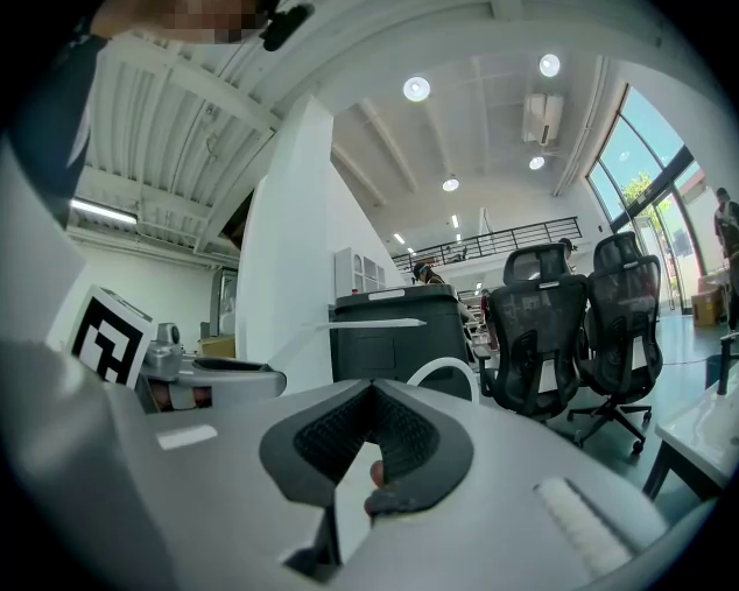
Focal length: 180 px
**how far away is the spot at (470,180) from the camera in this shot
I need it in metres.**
Roughly 4.778 metres

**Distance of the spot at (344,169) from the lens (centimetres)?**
Roughly 471.8 centimetres

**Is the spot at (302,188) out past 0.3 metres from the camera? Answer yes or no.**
Yes

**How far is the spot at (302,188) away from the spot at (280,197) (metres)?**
Roughly 0.124 metres

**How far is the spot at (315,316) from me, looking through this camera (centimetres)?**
Roughly 62.0 centimetres

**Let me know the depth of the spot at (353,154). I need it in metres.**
Roughly 4.425 metres

